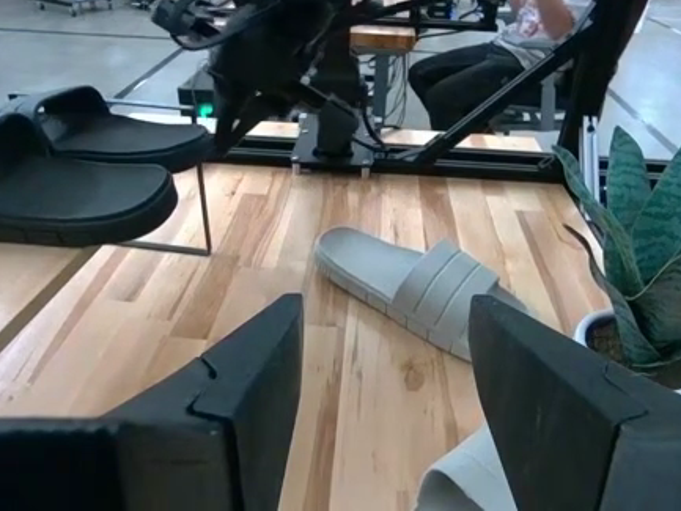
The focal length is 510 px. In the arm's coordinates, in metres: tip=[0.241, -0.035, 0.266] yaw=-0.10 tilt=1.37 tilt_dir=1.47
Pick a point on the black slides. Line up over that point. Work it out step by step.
Black slides: pixel (16, 181)
Going straight down, the gripper lands: below the picture
Offset right in the picture ≈ -0.261 m
Offset up in the picture ≈ 0.262 m
Picture right, in the arm's axes = (cos(yaw), sin(yaw)) = (cos(-0.10), sin(-0.10)) = (0.995, -0.100)
Picture up, in the arm's axes = (-sin(yaw), cos(yaw)) = (0.100, 0.995)
Move = offset right * picture right + offset up * picture up = -0.261 * (0.995, -0.100) + 0.262 * (0.100, 0.995) = (-0.233, 0.287) m
Target = tip + move = (0.241, -0.035) + (-0.233, 0.287) = (0.008, 0.252) m
Length of the move = sqrt((-0.233)^2 + 0.287^2) = 0.370 m
Lined up before the move (within 0.02 m)? 0.370 >= 0.02, so no
